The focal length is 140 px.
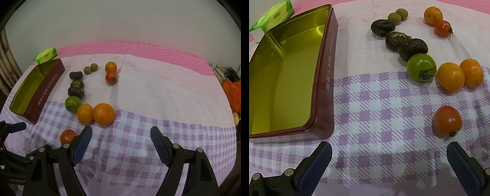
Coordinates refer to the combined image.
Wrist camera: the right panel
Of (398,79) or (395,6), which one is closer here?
(398,79)

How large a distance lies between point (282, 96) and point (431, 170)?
241 mm

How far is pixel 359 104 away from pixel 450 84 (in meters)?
0.12

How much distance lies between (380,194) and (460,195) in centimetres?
9.6

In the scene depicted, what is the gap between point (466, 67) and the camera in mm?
142

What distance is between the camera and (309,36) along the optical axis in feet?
0.82

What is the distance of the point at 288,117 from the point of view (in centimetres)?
18.0

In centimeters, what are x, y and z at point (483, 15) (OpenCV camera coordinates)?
(31.9, -25.0, 24.1)

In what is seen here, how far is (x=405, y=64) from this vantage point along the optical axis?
0.615 ft

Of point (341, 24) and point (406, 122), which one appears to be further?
point (341, 24)

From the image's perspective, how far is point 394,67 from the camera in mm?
187

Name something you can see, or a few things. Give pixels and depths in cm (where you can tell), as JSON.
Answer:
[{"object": "open maroon toffee tin", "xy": [326, 76], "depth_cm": 16.0}, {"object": "green tomato", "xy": [421, 67], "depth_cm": 14.9}, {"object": "green tissue pack", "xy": [273, 15]}]

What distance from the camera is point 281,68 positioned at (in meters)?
0.23

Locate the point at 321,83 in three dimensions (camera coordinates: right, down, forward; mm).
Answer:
(-52, -16, 143)

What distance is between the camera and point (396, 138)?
14.6 cm

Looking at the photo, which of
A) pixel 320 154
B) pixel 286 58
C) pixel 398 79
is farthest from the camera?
pixel 286 58

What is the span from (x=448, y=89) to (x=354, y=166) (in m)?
0.14

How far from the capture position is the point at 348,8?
281 millimetres
